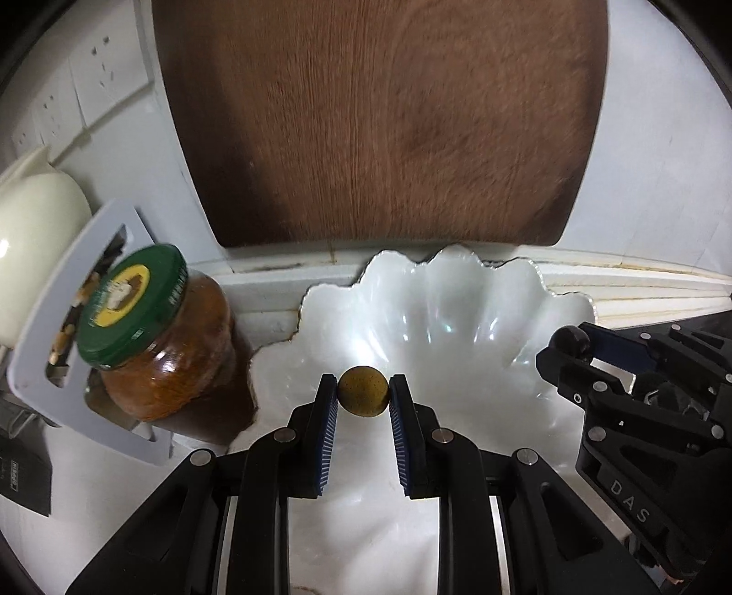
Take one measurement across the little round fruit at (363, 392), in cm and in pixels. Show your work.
Actual size ≈ 2.1 cm
Edge pixels: (363, 365), (363, 417)
Apparent size = 417 - 365 = 52 px
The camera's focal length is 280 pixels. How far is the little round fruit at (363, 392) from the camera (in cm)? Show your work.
Depth = focal length * actual size / apparent size = 280 * 2.1 / 52 = 11.3 cm
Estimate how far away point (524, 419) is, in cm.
18.7
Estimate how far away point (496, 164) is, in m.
0.14
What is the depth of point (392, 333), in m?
0.23
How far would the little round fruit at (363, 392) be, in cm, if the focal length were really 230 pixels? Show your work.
Depth = focal length * actual size / apparent size = 230 * 2.1 / 52 = 9.3 cm
